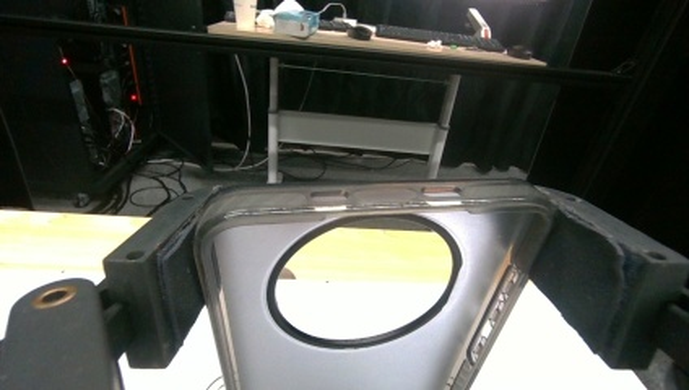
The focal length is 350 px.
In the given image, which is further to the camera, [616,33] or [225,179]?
[225,179]

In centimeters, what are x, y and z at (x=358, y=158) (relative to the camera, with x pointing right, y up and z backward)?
(9.1, 22.1, -215.0)

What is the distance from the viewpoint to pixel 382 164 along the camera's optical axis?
210.9 cm

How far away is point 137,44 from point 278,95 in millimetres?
680

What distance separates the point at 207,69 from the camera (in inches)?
60.42

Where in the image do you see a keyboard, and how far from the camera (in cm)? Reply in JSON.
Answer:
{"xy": [423, 33], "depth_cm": 126.3}

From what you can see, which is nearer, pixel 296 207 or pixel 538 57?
pixel 296 207

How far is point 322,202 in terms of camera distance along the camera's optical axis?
0.073 meters

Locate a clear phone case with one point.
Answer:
(244, 324)

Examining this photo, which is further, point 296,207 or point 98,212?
point 98,212

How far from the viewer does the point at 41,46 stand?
1.125 metres

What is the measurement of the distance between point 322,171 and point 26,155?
1.237 meters

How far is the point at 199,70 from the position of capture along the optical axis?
142.5 centimetres

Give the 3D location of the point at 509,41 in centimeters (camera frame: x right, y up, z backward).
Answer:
(83.6, 77.3, -176.7)

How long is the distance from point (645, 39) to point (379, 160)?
54.45 inches

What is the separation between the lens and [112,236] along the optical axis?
328mm

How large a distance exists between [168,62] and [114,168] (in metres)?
0.516

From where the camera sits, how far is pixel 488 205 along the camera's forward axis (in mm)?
76

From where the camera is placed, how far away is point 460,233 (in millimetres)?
80
